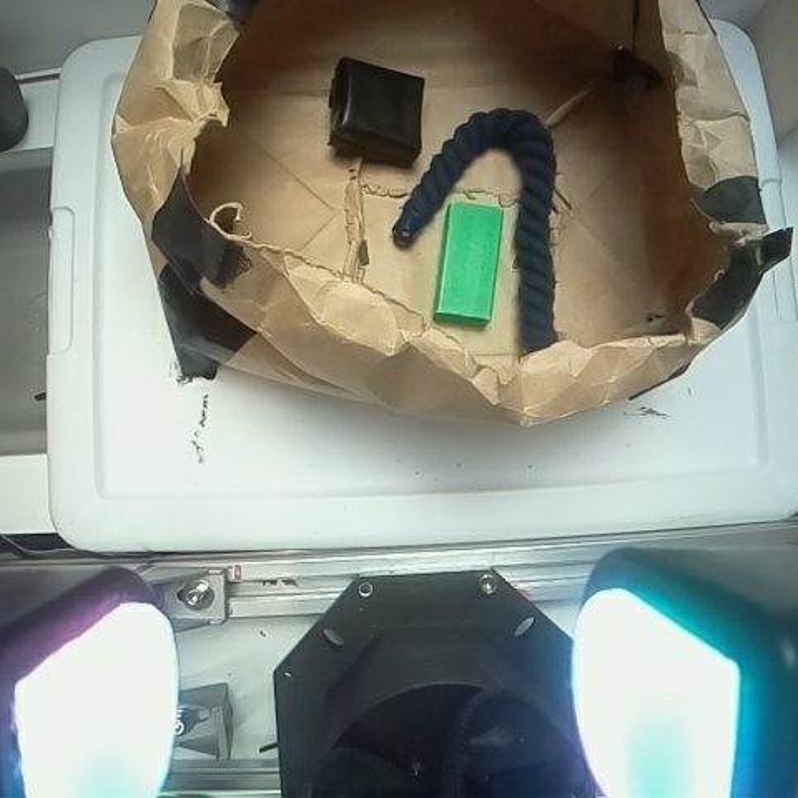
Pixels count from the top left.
> How broad is the black box at [379, 112]? A rough figure will do.
Approx. 5 cm.
> Tell me the distance from the viewpoint to the black box at [379, 112]. A rough figure will do.
Approx. 27 cm.
